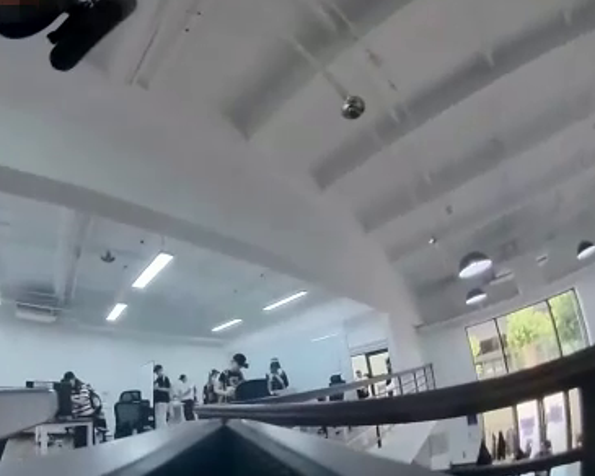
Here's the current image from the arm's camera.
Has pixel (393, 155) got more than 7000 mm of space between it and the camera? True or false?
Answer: False.
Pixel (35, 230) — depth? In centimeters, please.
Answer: 222 cm.
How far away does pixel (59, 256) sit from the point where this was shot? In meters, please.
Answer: 2.74 m.
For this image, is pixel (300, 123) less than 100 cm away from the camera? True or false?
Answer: False.
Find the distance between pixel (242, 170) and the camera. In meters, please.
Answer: 2.27 m.
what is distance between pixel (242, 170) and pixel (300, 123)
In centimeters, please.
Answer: 100 cm.
